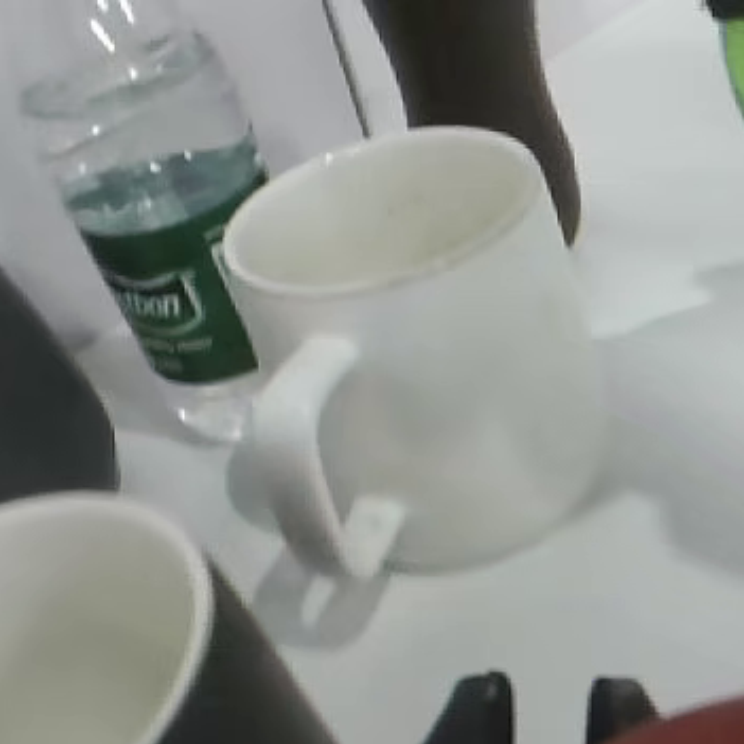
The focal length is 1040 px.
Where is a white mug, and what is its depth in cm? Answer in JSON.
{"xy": [431, 408], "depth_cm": 24.5}
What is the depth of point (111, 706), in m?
0.211
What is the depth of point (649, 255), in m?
0.381
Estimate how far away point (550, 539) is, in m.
0.277
